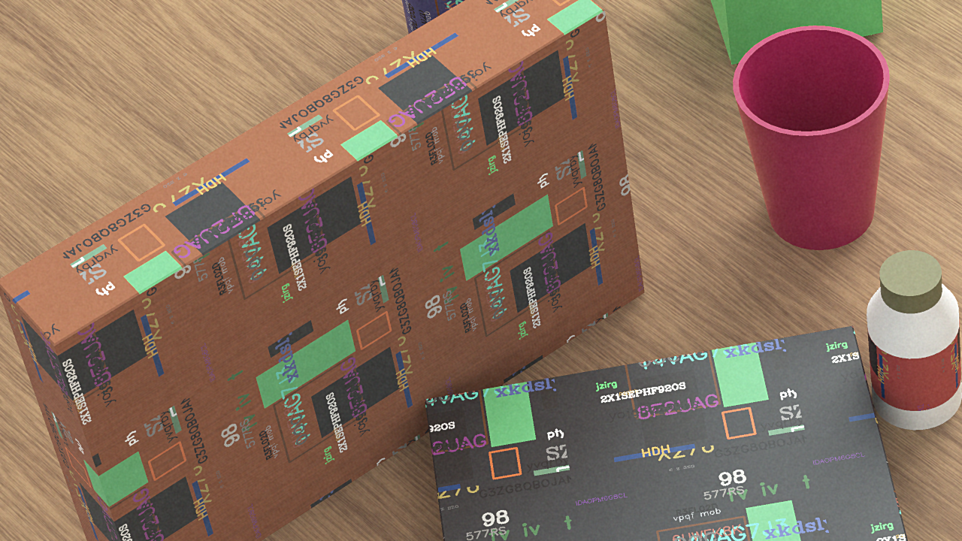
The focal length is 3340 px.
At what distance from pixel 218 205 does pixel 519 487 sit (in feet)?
0.716

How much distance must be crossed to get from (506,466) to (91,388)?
0.754 ft

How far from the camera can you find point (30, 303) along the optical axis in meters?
1.528

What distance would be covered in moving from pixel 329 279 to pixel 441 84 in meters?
0.108

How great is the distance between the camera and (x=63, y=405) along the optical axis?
1.560 metres

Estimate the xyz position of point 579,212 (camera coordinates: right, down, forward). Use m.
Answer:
(0.050, -0.029, 1.688)

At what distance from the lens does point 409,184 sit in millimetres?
1596

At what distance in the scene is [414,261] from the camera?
5.350ft

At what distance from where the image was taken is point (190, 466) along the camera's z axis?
1.615 m

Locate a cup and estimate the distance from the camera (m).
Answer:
(815,166), 1.706 m

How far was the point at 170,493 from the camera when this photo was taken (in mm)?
1617

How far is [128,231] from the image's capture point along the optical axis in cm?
155.1

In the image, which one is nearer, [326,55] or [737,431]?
[737,431]

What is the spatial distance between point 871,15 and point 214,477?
1.576ft

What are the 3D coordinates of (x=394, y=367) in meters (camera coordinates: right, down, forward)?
(-0.043, 0.049, 1.668)

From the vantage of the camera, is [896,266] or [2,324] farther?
[2,324]

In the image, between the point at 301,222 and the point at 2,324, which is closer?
the point at 301,222

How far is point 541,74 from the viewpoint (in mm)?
1609
